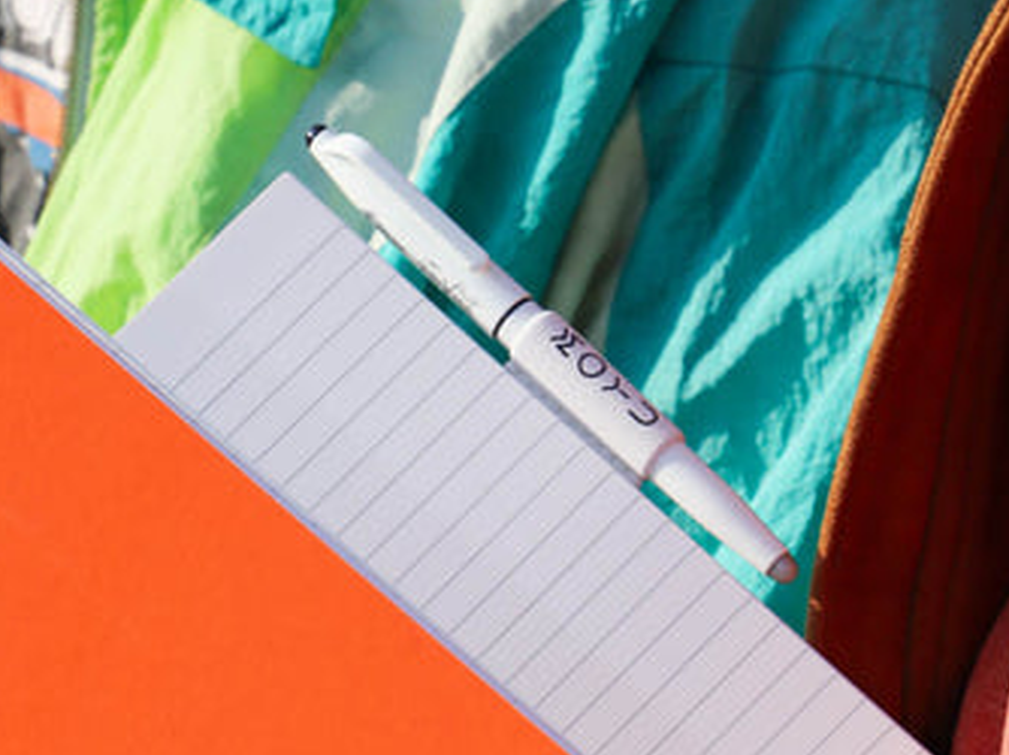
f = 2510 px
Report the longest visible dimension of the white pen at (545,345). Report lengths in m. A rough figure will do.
0.14
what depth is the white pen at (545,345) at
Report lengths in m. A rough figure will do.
0.53
